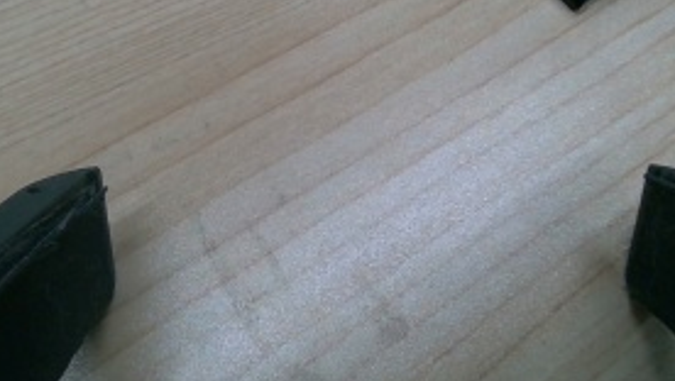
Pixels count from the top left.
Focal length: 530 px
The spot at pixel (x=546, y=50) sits 12.2 centimetres from the camera.
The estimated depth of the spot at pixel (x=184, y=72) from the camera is 11.7 centimetres.
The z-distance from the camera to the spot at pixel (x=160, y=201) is 10.5 centimetres.
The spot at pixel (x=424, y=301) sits 9.9 centimetres from the camera.
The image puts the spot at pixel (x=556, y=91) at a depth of 11.7 centimetres.
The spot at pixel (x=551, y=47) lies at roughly 12.2 centimetres from the camera.
